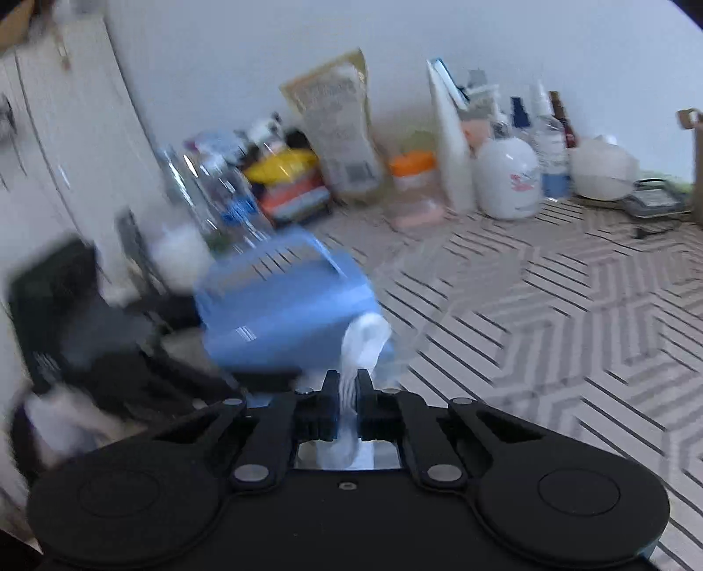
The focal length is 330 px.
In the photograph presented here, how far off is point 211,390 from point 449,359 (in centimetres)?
14.0

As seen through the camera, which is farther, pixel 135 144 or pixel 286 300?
pixel 135 144

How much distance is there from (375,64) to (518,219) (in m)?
0.351

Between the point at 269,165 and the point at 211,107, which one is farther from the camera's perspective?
the point at 211,107

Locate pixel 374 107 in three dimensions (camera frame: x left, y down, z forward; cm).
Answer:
(-4.2, -32.8, 47.1)

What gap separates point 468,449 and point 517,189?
11.20 inches

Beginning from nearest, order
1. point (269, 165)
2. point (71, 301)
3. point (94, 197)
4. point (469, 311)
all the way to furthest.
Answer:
point (71, 301) < point (469, 311) < point (269, 165) < point (94, 197)

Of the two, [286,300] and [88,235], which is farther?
[88,235]

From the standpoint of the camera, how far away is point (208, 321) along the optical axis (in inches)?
7.29

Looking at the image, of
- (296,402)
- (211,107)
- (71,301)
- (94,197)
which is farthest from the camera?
(94,197)

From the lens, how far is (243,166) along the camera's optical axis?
1.741ft

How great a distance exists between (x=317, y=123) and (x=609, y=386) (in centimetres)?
47.2

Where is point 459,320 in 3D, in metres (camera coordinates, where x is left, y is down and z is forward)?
(-0.077, 0.010, 0.218)

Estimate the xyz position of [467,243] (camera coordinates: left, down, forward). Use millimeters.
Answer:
(-114, -59, 295)

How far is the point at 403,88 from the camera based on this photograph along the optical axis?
0.424 meters

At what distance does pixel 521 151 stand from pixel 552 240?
9.4cm

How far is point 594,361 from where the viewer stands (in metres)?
0.148

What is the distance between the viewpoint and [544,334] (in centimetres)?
18.0

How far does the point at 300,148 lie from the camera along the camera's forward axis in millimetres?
526

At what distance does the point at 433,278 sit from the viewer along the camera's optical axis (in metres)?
0.269

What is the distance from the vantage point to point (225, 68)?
56.7cm

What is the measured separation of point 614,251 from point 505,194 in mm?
122

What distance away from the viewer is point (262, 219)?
0.458 m
